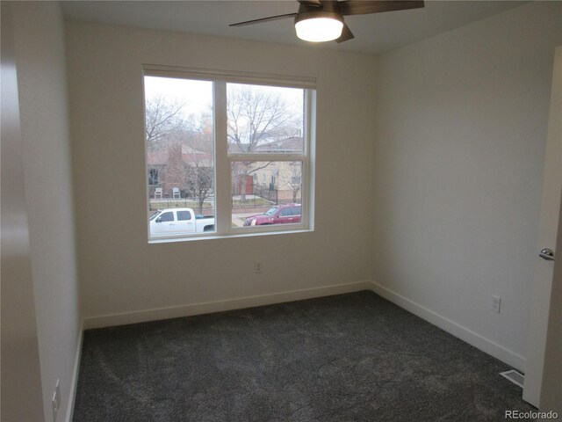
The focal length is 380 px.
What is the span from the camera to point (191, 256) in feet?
11.5

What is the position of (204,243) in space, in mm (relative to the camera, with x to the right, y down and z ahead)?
(-719, 300, 3533)

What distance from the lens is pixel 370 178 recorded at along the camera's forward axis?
4137mm

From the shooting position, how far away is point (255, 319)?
11.4 ft

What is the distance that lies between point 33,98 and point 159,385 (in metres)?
1.85

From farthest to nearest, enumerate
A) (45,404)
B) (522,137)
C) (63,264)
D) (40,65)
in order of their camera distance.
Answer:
1. (522,137)
2. (63,264)
3. (40,65)
4. (45,404)

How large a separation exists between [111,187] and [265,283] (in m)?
1.70

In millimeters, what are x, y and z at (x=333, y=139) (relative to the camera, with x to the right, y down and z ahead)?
(541, -741, 3910)

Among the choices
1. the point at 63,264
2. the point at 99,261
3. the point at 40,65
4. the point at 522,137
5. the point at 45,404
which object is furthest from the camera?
the point at 99,261

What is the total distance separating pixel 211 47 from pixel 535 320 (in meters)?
3.20

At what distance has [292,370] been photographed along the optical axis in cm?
265

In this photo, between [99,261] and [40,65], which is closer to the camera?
[40,65]

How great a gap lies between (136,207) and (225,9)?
175cm

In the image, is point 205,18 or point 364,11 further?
point 205,18

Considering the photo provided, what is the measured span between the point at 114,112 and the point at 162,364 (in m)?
2.02

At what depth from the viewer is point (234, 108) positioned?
361cm

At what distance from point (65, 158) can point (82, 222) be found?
2.41 ft

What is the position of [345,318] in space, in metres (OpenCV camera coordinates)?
(0.60, 1.00, 3.52)

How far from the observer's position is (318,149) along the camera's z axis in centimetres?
386

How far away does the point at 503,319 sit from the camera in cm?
279

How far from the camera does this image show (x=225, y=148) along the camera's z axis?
11.8 feet

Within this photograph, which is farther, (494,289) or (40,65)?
(494,289)

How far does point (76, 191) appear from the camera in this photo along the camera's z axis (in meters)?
3.08
